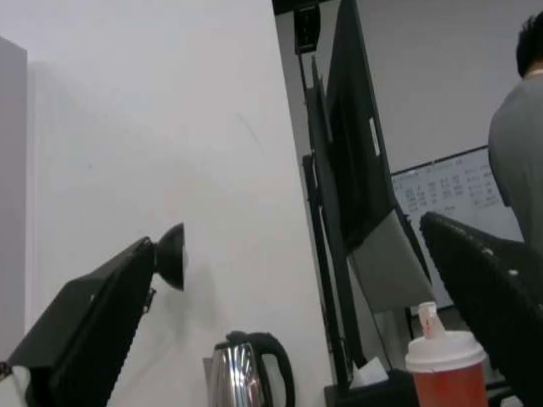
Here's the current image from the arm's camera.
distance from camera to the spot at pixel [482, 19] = 324.8 centimetres
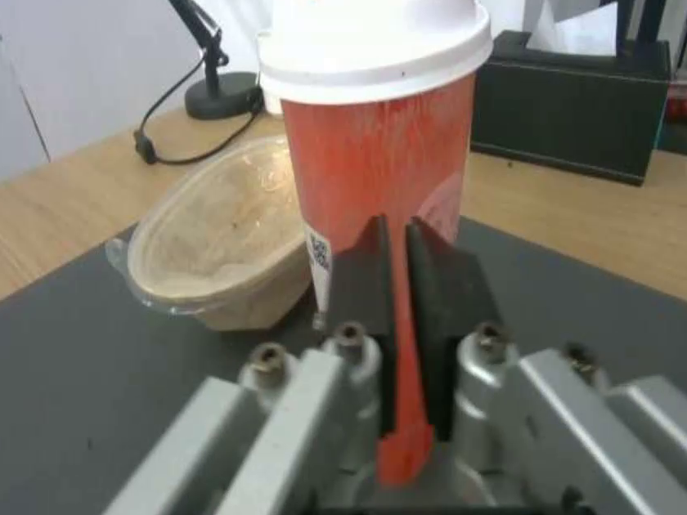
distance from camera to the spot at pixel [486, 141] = 50.4 centimetres
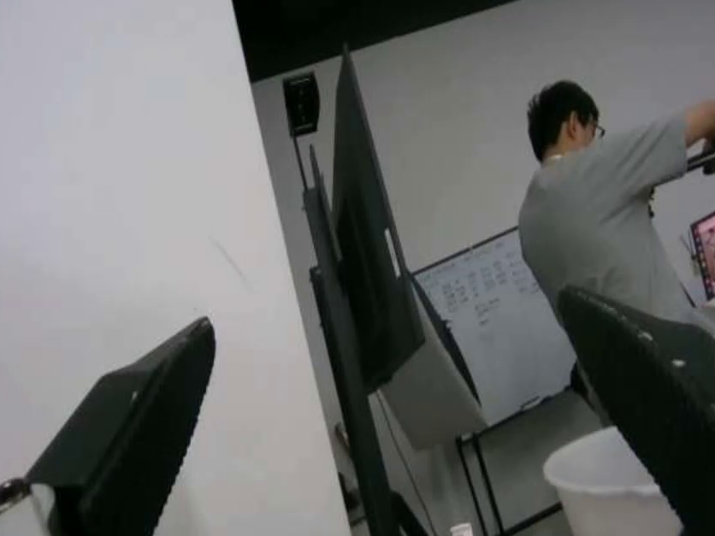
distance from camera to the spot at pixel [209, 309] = 86.9 centimetres
